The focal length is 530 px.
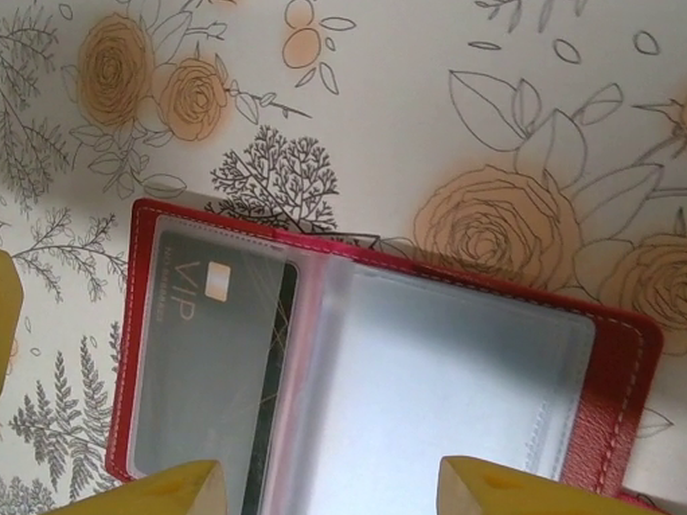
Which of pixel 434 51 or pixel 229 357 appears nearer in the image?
pixel 434 51

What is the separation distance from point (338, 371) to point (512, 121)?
81mm

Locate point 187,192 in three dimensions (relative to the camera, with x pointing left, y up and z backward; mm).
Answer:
(52, 21, -175)

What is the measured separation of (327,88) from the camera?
0.15 metres

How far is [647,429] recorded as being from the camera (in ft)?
0.38

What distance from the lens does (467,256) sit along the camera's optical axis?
0.13 metres

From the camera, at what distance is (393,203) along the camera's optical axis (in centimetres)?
14.2

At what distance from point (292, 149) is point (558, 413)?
100 millimetres

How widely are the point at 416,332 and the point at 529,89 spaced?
2.59 inches

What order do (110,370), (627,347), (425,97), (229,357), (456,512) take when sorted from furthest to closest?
(110,370), (229,357), (425,97), (627,347), (456,512)

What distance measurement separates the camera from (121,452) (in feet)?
0.60

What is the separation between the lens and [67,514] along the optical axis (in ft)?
0.22

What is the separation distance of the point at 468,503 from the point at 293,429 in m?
0.09

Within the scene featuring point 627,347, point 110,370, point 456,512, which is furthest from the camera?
point 110,370

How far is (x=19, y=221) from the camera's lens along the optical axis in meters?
0.22

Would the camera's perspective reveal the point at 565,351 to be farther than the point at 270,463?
No

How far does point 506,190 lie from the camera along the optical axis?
12.9 cm

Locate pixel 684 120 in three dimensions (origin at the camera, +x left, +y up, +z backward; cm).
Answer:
(-7.1, 2.9, -11.3)

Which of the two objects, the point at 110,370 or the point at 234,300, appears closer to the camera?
the point at 234,300

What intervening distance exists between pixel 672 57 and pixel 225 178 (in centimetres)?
12.1

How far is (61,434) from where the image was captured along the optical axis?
21.1cm

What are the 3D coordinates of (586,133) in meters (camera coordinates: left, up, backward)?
(-0.055, 0.028, -0.121)

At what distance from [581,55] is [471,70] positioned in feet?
0.08
